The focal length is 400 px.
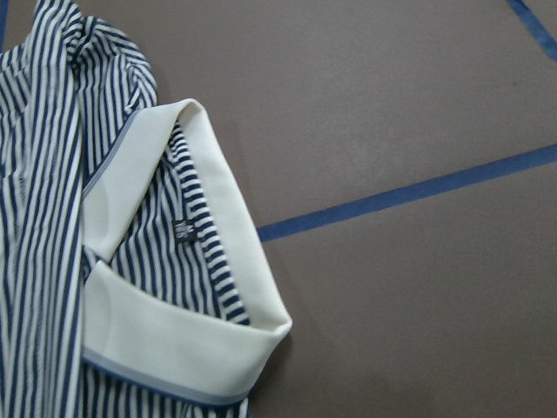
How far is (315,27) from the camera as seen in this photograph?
304 millimetres

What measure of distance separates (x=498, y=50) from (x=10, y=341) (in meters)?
0.345

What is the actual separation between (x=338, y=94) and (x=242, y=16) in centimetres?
11.4

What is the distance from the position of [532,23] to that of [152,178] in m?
0.274

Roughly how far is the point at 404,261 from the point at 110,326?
0.527ft

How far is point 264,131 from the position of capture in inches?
10.63

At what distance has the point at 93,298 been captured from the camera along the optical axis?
220mm

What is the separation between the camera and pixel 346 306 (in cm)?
21.1

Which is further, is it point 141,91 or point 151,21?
point 151,21

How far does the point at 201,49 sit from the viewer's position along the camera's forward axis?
314 mm

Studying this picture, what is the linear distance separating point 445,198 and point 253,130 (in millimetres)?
129

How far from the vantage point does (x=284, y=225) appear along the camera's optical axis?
237 millimetres

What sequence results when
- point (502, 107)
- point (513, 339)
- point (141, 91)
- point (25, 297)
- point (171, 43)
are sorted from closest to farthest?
point (513, 339), point (25, 297), point (502, 107), point (141, 91), point (171, 43)

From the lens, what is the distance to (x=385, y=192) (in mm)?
236

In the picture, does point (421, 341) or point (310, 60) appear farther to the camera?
point (310, 60)

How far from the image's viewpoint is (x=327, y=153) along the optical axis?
0.832ft

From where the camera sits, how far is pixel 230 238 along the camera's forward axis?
22.3 centimetres

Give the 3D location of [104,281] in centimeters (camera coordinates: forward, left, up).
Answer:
(22.4, 9.8, -4.1)

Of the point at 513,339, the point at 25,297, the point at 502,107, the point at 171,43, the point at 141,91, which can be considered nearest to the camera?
the point at 513,339

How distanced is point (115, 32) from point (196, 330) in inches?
9.43

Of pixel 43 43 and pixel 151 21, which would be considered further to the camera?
pixel 151 21

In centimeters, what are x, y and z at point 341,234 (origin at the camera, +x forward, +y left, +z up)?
(22.9, -3.5, -1.5)

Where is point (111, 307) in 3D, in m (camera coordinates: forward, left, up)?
(0.218, 0.091, -0.054)
